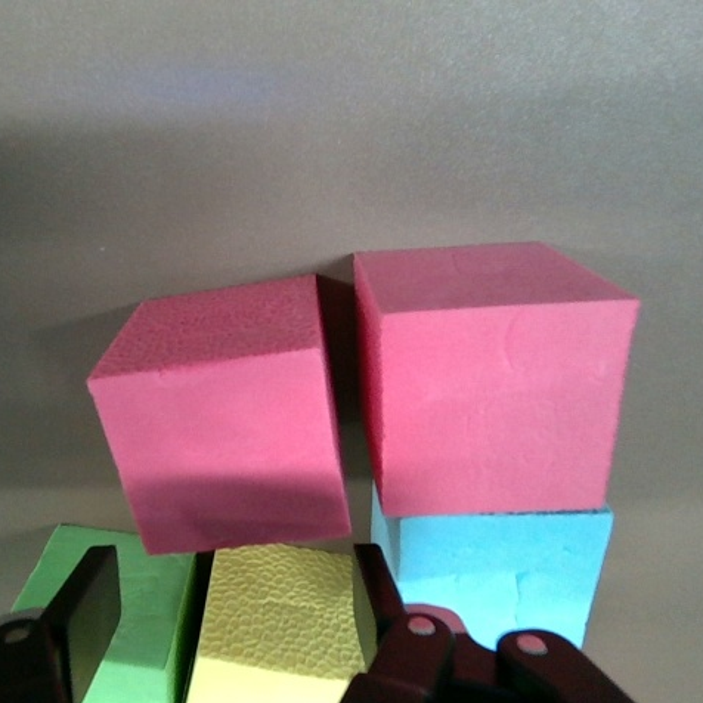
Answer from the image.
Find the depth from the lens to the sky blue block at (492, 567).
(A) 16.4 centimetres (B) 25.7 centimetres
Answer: (A)
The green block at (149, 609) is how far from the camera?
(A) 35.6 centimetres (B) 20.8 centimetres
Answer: (B)
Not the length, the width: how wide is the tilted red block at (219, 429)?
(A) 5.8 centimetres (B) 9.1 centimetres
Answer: (A)
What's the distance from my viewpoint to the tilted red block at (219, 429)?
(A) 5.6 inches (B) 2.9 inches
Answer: (A)
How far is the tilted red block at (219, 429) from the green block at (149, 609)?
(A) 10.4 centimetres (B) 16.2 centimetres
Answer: (A)
